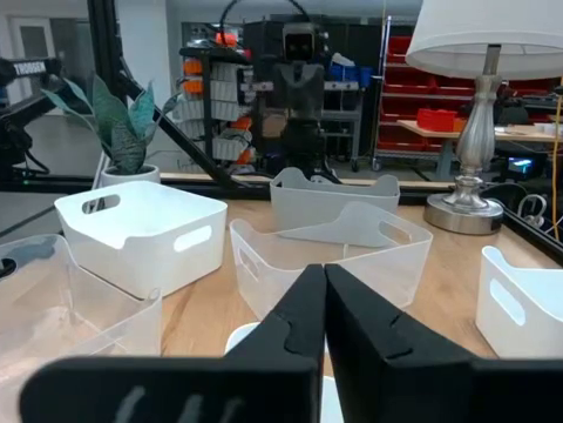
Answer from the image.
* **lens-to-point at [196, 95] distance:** 263.8 centimeters.
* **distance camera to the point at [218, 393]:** 3.5 centimeters.
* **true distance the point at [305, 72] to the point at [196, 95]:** 227.8 centimeters.
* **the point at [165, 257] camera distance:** 40.7 centimeters.
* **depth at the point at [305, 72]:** 53.2 centimeters.
